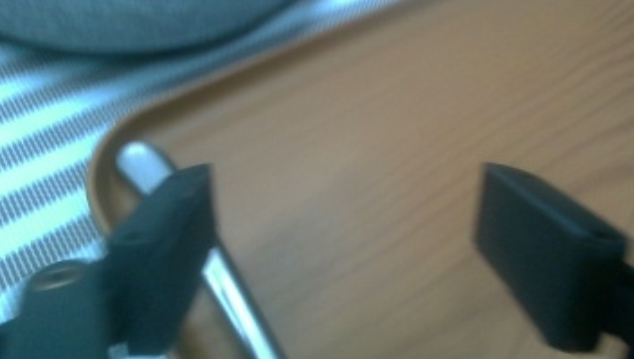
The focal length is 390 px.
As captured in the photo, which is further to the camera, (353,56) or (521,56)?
(521,56)

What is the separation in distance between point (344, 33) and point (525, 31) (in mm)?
115

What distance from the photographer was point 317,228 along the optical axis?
149 millimetres

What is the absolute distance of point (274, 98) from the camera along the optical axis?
175 millimetres

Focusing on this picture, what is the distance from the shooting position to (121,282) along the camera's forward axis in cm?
6.8

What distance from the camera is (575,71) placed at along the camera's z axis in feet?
0.718

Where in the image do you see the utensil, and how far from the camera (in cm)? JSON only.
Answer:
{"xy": [236, 303], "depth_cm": 12.8}

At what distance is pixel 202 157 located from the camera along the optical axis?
0.155 m

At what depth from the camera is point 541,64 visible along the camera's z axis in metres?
0.217

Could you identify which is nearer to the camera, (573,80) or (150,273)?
(150,273)

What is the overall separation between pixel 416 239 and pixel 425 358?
0.042 metres

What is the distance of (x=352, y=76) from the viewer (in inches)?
7.41

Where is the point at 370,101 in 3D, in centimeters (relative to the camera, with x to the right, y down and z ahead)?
(2.5, -3.6, 18.3)

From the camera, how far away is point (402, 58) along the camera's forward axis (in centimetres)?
20.0

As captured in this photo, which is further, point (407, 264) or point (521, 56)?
point (521, 56)

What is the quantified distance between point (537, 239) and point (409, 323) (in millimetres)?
71

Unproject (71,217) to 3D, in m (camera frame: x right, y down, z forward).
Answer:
(-0.089, 0.014, 0.139)

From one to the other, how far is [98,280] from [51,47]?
0.416 ft
